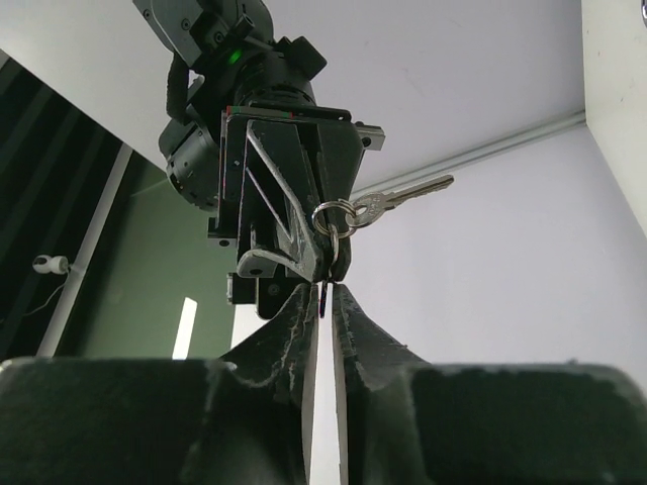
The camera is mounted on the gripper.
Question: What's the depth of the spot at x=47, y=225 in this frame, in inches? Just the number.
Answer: 98.3

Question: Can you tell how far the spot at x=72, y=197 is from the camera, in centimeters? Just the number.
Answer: 266.6

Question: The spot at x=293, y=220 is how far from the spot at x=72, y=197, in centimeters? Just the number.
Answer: 304.6

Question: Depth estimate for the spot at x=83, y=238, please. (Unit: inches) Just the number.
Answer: 106.8

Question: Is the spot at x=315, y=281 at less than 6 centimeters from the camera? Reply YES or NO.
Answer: NO.

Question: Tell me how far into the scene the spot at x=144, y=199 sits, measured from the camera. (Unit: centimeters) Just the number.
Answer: 299.8

